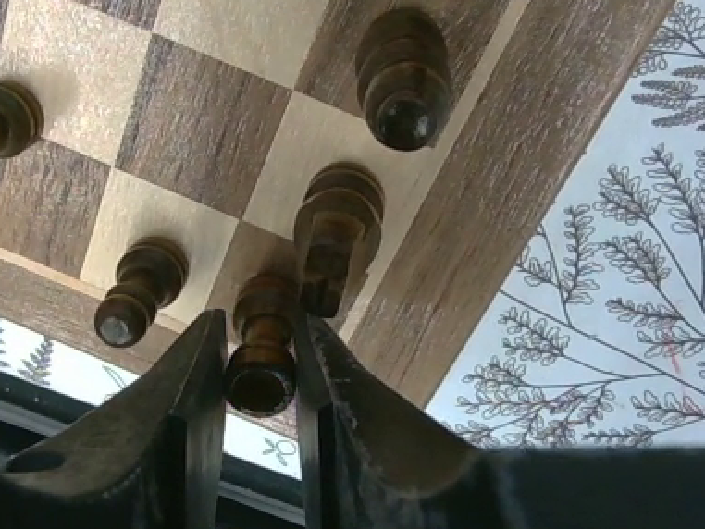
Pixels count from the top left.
Along the viewing direction, how far away is the taller dark chessman at x=337, y=232?
A. 0.120 metres B. 0.257 metres
A

does the spot at x=650, y=93 sit further than 0.09 metres away from the lens
A. Yes B. No
A

Estimate the camera's range to the spot at x=82, y=196.
A. 0.154 metres B. 0.092 metres
A

Depth reading at the spot at x=6, y=47?
A. 0.256 metres B. 0.467 metres C. 0.140 metres
C

How far does the spot at x=624, y=204 lie from the point of view of this shot?
A. 0.102 metres B. 0.295 metres C. 0.173 metres D. 0.060 metres
C

Work out how far the spot at x=452, y=202 is from the camera's viewpoint.
A. 0.307 metres B. 0.150 metres
B

The spot at x=24, y=167 and the spot at x=606, y=387: which one is nearer to the camera?
A. the spot at x=606, y=387 B. the spot at x=24, y=167
B

